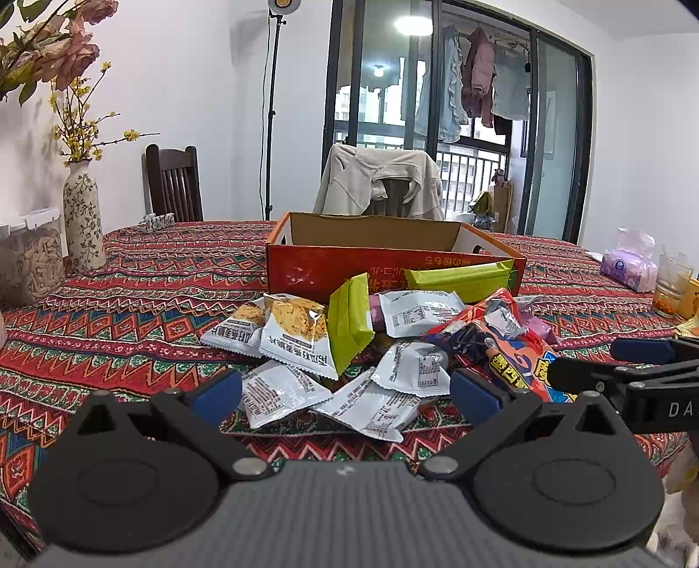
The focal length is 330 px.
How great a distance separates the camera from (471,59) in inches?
90.28

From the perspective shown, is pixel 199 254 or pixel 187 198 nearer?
pixel 199 254

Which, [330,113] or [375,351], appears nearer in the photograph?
[375,351]

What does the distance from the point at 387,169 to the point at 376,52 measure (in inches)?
49.38

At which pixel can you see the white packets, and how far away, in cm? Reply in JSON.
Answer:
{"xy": [280, 393], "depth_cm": 19.6}

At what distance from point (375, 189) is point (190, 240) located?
907 mm

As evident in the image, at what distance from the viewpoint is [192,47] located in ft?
3.154

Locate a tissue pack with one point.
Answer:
[629, 267]

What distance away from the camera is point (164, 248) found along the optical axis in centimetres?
56.5

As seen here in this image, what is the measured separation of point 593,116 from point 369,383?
10.612 ft

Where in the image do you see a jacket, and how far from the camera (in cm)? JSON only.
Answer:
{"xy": [380, 184], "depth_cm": 134.1}

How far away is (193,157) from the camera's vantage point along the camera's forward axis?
3.691 feet

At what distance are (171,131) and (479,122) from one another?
3670 mm

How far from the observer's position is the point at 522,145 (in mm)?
3340

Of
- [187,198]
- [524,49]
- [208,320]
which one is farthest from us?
[524,49]

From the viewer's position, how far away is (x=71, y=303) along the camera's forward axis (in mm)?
328

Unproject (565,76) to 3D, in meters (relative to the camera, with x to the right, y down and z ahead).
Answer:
(1.914, -1.878, 1.911)

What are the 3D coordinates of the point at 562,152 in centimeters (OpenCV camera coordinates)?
(191.2, -122.7, 223.5)

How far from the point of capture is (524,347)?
23.1 cm

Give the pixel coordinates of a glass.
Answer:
[671, 284]

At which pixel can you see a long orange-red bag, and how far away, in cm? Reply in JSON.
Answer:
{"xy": [511, 354], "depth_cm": 22.2}

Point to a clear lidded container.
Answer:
(29, 258)

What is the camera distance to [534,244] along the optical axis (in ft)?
2.638
